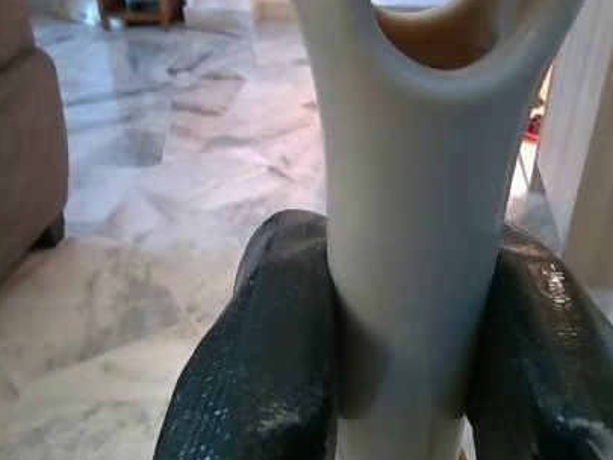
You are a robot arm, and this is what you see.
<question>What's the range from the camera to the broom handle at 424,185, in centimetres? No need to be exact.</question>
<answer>around 6 cm</answer>
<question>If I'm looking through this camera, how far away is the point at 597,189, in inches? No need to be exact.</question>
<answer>around 44 in</answer>
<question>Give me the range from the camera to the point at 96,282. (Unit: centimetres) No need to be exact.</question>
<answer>around 129 cm</answer>
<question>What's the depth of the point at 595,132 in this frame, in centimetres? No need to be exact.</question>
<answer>around 107 cm</answer>
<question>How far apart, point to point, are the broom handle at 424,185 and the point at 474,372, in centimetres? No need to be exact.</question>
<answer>around 3 cm</answer>
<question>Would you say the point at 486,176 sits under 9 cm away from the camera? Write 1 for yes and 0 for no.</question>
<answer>1</answer>
